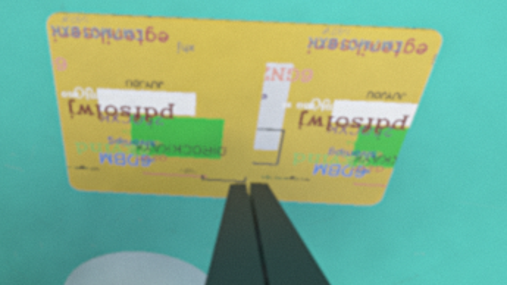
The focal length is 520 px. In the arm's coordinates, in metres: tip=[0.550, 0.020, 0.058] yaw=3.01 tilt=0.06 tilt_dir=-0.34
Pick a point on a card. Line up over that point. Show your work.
Card: at (235, 103)
Going straight down, the gripper lands at: (241, 133)
Offset right in the picture ≈ -0.002 m
Offset up in the picture ≈ 0.009 m
Picture right, in the arm's axes = (cos(yaw), sin(yaw)) = (cos(3.01), sin(3.01)) = (-0.991, 0.131)
Picture up, in the arm's axes = (-sin(yaw), cos(yaw)) = (-0.131, -0.991)
Move = offset right × picture right + offset up × picture up = -0.002 × (-0.991, 0.131) + 0.009 × (-0.131, -0.991) = (0.001, -0.009) m
New position = tip + move = (0.550, 0.020) + (0.001, -0.009) = (0.551, 0.011) m
Distance to move = √(0.001² + (-0.009)²) = 0.009 m
Lined up before the move (within 0.02 m)? 0.009 < 0.02, so yes
